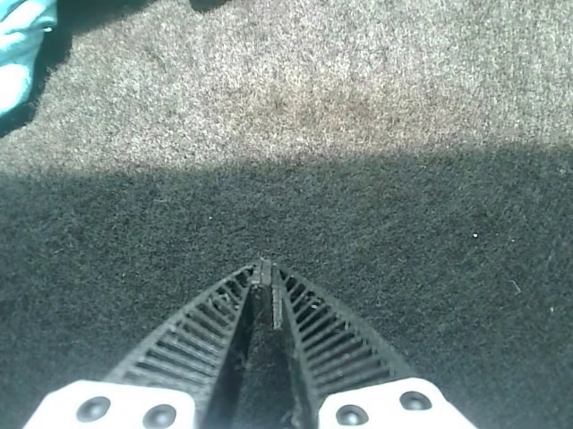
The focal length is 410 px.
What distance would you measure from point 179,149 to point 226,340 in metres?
0.082

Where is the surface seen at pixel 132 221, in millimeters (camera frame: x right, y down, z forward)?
(-56, 5, 152)

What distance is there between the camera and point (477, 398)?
133 millimetres

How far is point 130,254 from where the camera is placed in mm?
150

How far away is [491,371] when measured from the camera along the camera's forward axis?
0.438ft

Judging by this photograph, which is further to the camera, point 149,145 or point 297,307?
point 149,145

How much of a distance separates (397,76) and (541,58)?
51 millimetres

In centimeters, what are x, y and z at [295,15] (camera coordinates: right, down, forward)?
(0.5, -7.4, 15.7)

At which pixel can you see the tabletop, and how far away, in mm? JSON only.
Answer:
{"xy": [358, 107], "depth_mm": 150}

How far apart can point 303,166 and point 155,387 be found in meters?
0.090

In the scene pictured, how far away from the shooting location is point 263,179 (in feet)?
0.489

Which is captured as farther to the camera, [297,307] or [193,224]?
[193,224]

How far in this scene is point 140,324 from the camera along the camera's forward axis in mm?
147

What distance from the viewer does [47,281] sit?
0.151m

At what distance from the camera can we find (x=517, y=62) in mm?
146

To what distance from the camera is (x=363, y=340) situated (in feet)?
0.309

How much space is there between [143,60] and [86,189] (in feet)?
0.181
